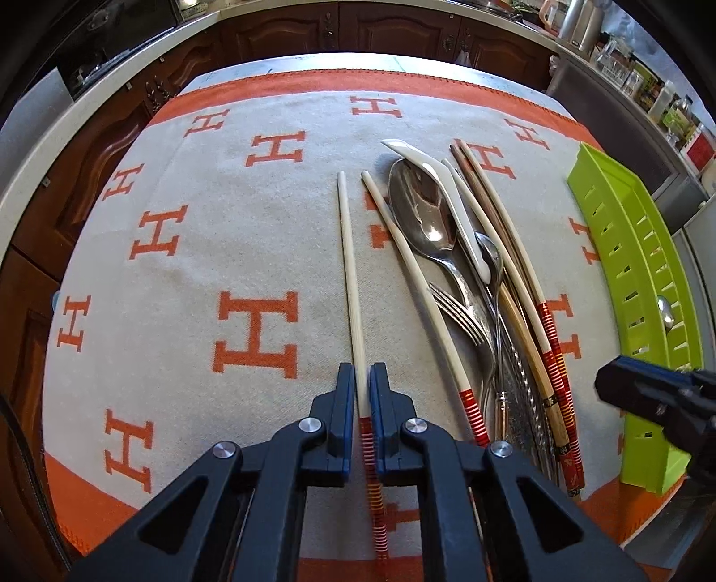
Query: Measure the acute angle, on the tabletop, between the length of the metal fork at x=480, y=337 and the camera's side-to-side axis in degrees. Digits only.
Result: 65
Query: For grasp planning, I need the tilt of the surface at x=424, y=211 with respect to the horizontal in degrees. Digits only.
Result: 20
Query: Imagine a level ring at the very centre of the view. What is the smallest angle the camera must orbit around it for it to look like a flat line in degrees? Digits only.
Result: 66
